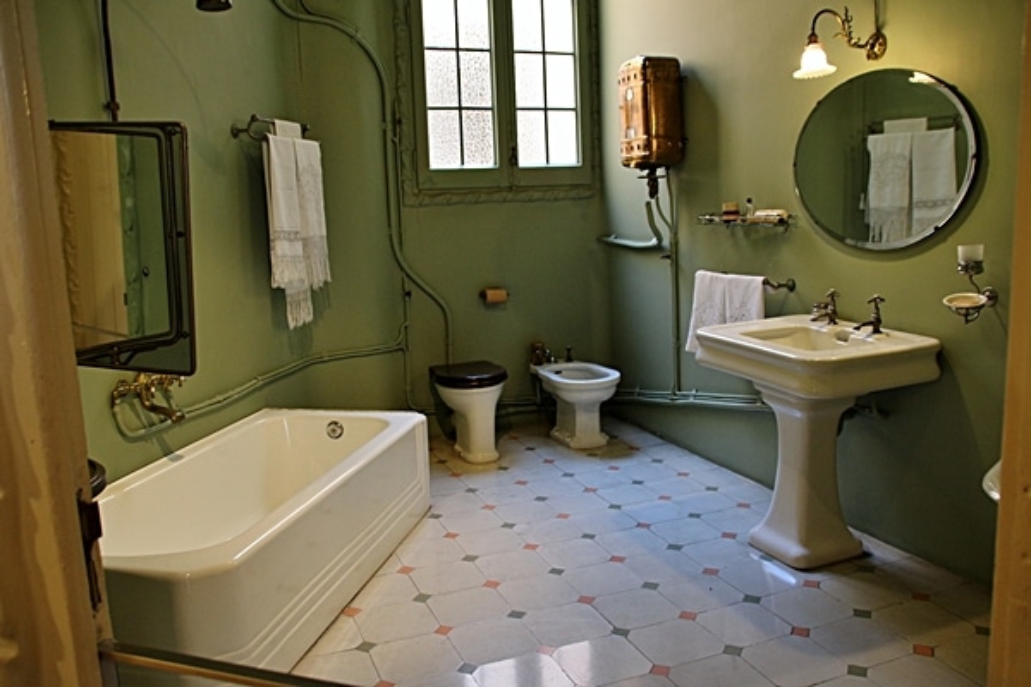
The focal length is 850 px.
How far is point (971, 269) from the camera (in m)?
2.799
